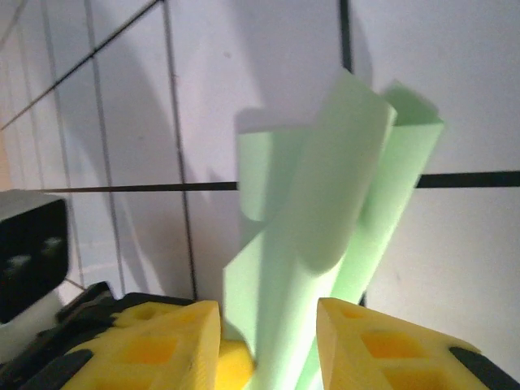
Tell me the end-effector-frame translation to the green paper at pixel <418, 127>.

right by 4.3 cm, up by 5.0 cm and forward by 2.2 cm

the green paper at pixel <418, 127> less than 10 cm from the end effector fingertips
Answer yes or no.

yes

